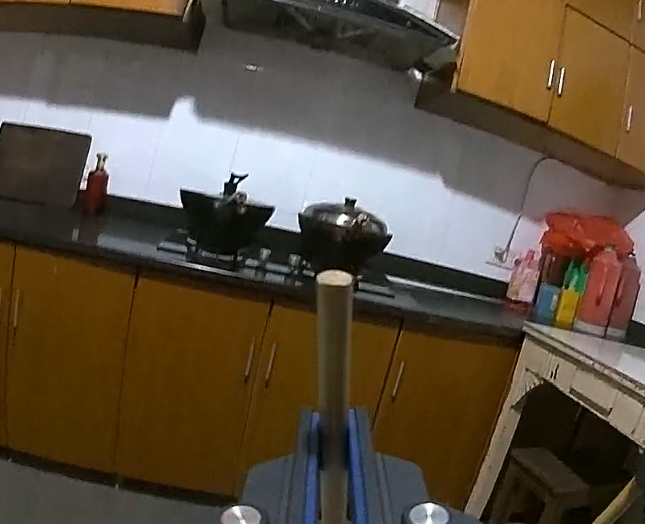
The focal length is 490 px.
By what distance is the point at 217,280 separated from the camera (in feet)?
4.333

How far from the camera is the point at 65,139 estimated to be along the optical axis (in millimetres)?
1688

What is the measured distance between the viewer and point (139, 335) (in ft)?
4.271

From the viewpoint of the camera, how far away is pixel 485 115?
1.751 metres

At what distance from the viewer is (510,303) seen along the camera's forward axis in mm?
2022

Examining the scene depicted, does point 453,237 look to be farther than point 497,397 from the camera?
Yes

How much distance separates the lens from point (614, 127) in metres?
1.675

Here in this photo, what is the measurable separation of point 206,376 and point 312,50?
1.297m

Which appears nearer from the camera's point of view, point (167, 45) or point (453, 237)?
point (167, 45)

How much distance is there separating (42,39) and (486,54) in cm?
173.7

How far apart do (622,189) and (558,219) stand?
18.17 inches

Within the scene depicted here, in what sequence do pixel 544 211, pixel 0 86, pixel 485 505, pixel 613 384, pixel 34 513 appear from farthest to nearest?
1. pixel 544 211
2. pixel 0 86
3. pixel 485 505
4. pixel 34 513
5. pixel 613 384

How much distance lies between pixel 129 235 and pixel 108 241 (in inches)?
5.15

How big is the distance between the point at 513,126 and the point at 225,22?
1.173 m

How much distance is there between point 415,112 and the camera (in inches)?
75.99

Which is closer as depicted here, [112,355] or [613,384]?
[613,384]

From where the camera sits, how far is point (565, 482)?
3.703ft

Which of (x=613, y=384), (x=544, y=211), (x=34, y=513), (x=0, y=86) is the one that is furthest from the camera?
(x=544, y=211)

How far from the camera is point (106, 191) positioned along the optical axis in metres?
1.746

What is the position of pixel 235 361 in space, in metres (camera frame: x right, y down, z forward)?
(-0.248, 0.280, 1.357)

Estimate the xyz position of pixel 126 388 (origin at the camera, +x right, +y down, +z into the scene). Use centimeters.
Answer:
(-57.5, 35.8, 131.9)

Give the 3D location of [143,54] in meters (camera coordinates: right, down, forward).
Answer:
(-0.702, -0.827, 1.733)

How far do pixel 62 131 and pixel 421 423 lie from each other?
5.563ft
